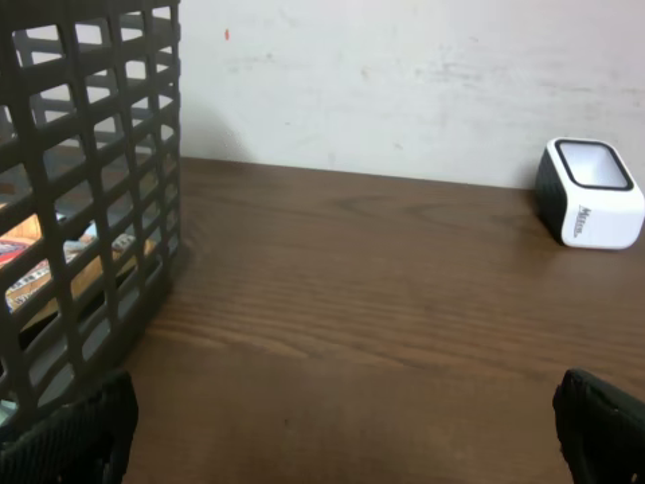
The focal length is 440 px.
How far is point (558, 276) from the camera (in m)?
0.429
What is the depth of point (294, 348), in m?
0.326
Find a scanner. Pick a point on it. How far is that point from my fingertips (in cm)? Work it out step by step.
Where the fingertips would meet: at (337, 397), depth ≈ 9.5 cm
Scanner: at (591, 198), depth ≈ 44.9 cm
Forward = object depth - fingertip depth = 44.9 - 9.5 = 35.4 cm
Right of the fingertips ≈ 26.0 cm
Down from the fingertips ≈ -8.0 cm
Distance = √(forward² + right² + down²) = √(35.4² + 26.0² + (-8.0)²) = 44.6 cm
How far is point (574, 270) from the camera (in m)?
0.438
